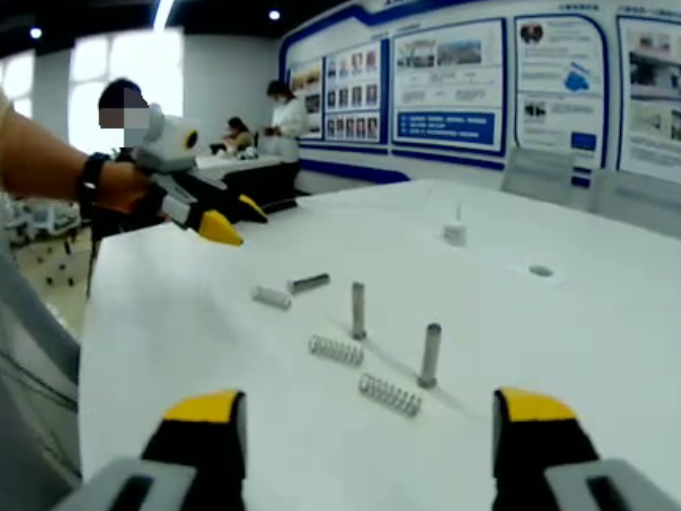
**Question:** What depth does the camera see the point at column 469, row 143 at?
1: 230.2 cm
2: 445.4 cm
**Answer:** 1

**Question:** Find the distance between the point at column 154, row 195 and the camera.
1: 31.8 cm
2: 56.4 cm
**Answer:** 1

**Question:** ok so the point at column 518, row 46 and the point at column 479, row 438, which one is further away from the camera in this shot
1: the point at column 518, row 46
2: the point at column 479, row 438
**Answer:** 1

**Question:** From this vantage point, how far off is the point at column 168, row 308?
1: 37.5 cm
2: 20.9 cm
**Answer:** 1

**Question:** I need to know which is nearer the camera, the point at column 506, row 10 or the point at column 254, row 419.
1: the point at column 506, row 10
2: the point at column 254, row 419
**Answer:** 2

